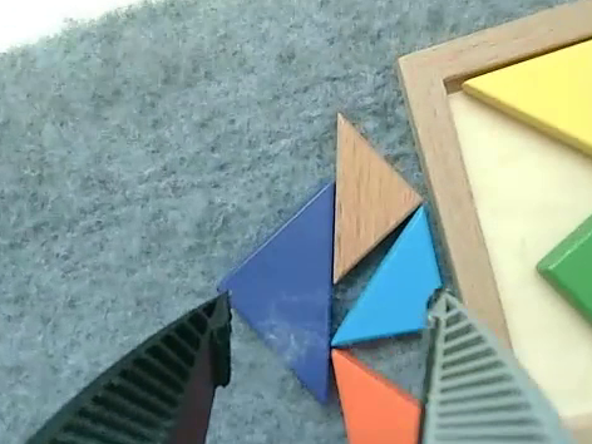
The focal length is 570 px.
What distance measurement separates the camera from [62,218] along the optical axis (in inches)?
7.15

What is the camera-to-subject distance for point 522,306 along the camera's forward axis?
0.553 feet

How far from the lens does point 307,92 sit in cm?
17.4

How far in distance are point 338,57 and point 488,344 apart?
0.102 metres

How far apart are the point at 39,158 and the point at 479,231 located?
139mm

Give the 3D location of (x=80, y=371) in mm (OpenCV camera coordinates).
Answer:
(-71, 49, 182)

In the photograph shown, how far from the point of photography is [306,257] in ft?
0.543

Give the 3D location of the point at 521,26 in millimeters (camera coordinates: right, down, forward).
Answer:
(61, -53, 160)

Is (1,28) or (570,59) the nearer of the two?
(570,59)

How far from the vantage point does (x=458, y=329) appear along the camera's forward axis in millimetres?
108

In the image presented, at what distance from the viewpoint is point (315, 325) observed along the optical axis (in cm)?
16.6

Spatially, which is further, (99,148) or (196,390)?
(99,148)

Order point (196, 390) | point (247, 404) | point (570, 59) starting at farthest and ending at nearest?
point (247, 404) → point (570, 59) → point (196, 390)

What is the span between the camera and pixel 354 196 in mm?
165

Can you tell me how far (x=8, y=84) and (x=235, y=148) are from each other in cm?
7.9

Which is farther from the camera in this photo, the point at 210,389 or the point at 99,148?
the point at 99,148

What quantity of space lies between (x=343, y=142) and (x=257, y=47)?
0.041 m

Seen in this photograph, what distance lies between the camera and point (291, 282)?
0.545 ft

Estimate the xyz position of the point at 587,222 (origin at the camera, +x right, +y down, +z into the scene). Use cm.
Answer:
(8.1, 0.0, 16.4)

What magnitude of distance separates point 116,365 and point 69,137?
104mm

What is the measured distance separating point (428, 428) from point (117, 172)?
0.130 m

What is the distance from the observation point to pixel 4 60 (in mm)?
182

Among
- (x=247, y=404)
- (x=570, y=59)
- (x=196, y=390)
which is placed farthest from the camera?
(x=247, y=404)
